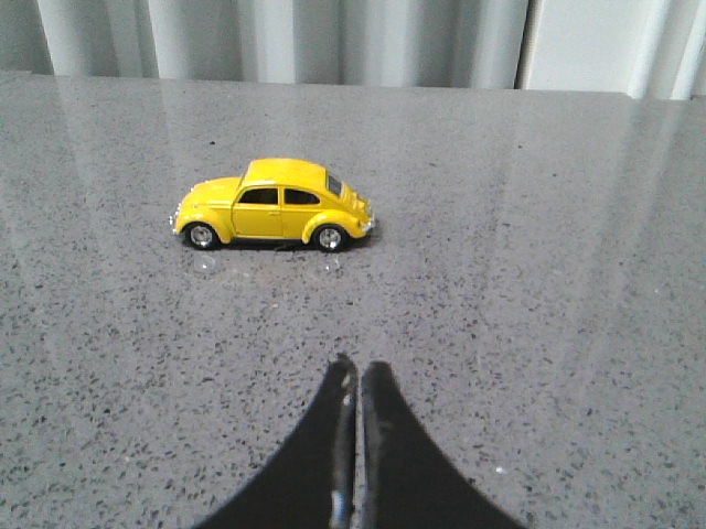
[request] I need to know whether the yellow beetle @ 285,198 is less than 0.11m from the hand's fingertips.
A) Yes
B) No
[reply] B)
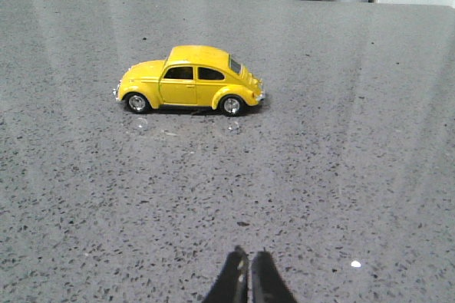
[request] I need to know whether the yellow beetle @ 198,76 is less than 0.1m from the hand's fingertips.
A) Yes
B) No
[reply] B)
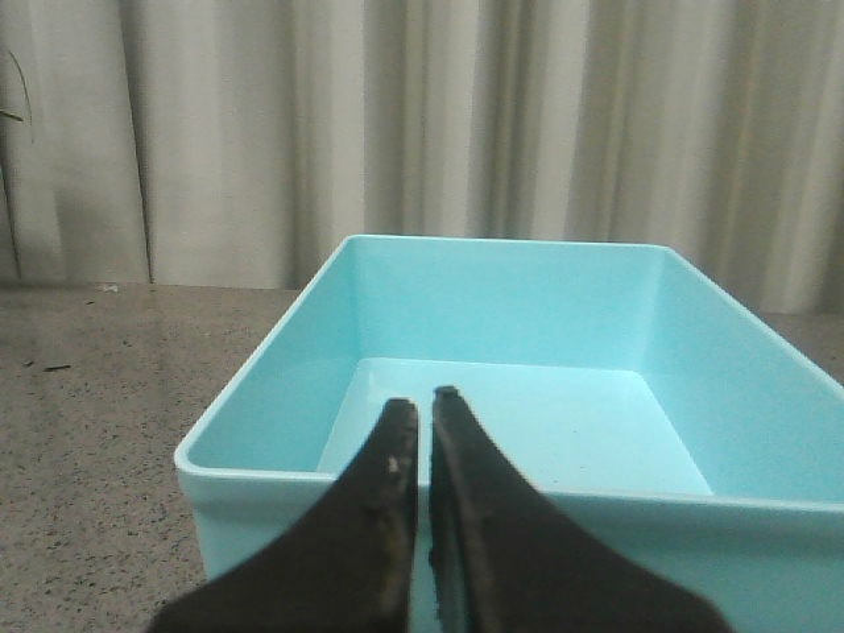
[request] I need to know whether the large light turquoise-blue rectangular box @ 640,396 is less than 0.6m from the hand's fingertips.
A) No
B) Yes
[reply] B)
